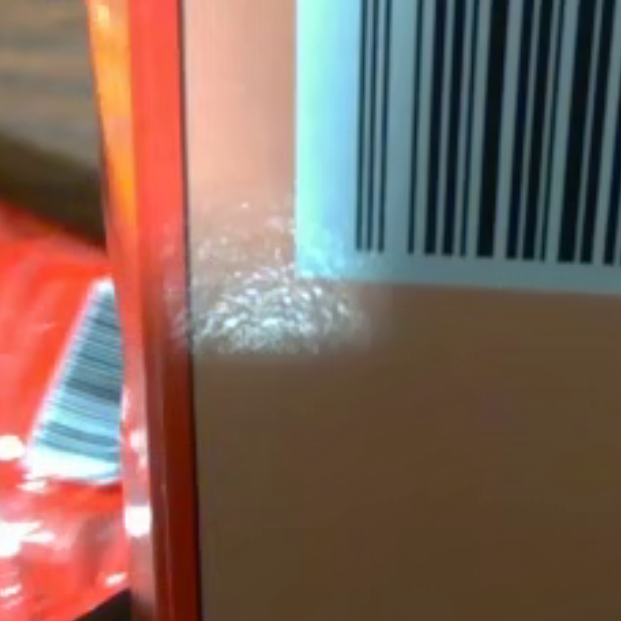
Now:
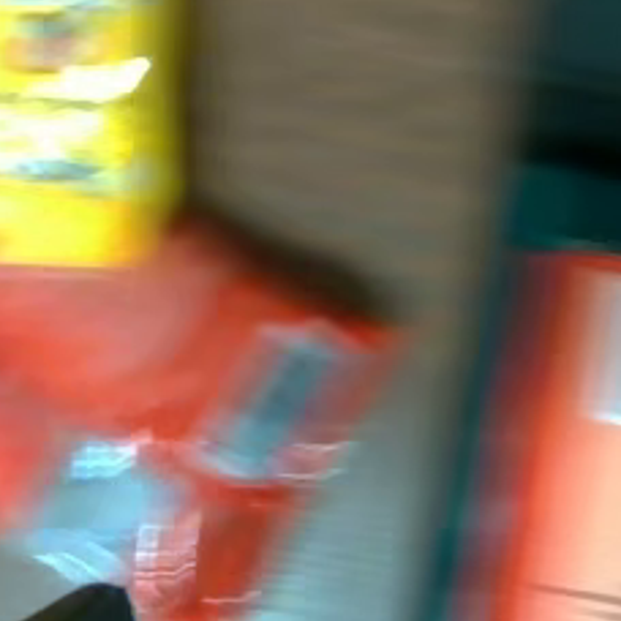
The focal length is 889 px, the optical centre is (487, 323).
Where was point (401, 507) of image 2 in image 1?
hidden
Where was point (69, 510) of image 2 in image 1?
out of view
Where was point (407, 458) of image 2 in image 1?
hidden
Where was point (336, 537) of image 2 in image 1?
hidden
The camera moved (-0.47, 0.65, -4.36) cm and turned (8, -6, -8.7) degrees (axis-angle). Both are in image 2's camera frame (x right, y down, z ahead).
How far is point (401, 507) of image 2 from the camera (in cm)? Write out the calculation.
Match in image 1: hidden, so can't triangulate
Depth by eye ≈ 26.9 cm
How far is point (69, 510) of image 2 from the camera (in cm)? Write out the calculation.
Match in image 1: out of view, so can't triangulate
Depth by eye ≈ 23.4 cm
